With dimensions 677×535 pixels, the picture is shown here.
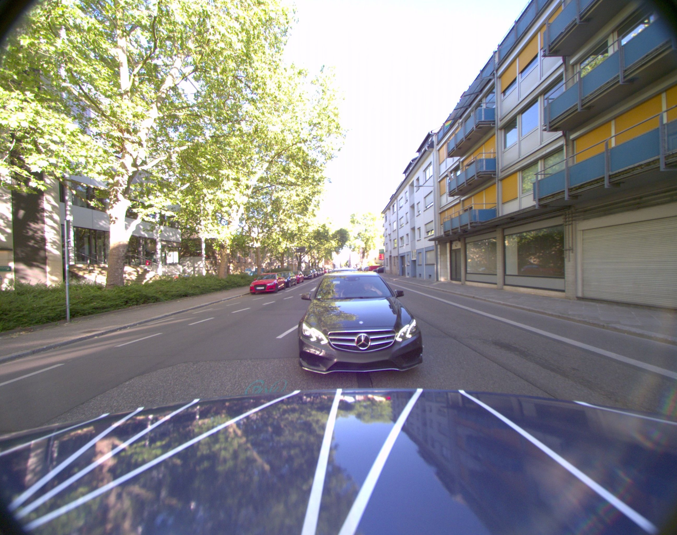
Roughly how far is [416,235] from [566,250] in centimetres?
1884

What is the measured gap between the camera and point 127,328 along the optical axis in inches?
297

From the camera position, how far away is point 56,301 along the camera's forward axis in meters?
7.95

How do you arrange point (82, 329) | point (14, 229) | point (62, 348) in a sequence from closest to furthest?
point (62, 348) → point (82, 329) → point (14, 229)

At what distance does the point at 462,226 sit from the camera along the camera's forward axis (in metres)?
14.3

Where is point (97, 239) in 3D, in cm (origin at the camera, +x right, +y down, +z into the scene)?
(-2161, -277, 2121)

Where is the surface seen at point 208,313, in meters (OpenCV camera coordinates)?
(-5.58, 1.82, 10.06)

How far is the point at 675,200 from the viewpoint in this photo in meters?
6.20

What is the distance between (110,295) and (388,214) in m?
40.8

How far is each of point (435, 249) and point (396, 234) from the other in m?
16.7

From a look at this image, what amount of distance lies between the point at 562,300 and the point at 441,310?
16.6 ft

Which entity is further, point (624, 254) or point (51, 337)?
point (624, 254)

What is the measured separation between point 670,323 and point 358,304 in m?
8.15

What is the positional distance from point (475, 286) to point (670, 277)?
9.29 metres

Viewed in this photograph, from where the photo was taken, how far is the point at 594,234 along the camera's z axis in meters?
8.26

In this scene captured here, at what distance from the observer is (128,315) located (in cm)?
924

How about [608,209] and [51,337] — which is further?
[608,209]

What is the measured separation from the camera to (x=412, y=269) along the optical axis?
30.1 metres

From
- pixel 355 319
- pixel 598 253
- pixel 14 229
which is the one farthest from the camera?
pixel 14 229

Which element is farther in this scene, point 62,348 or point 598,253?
point 598,253

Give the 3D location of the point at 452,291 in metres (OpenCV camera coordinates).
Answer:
(6.97, 1.31, 14.73)

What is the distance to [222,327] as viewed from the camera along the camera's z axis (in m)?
7.32

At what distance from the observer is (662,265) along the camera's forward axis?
651 cm
